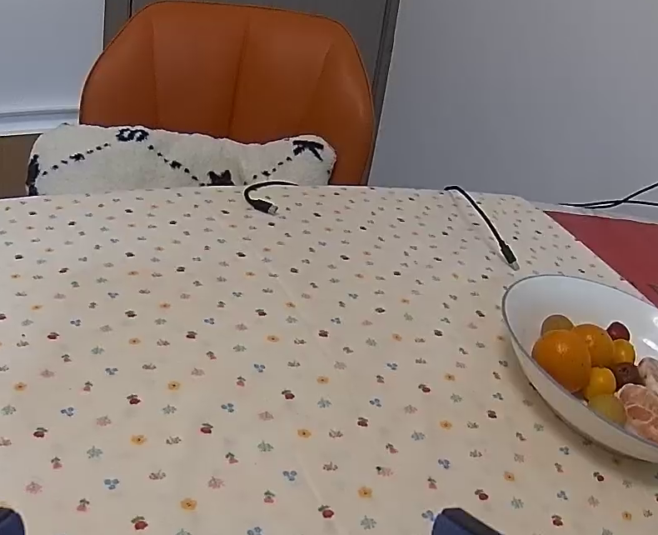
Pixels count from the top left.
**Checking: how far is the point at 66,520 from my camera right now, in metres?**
I'd say 0.244 m.

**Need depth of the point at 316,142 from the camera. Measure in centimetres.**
Maybe 96.5 cm.

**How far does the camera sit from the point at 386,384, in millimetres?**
Roughly 382 mm from the viewpoint.

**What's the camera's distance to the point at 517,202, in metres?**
Maybe 0.766 m.

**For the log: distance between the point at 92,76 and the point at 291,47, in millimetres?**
The distance is about 331 mm.

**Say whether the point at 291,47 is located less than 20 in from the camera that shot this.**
no

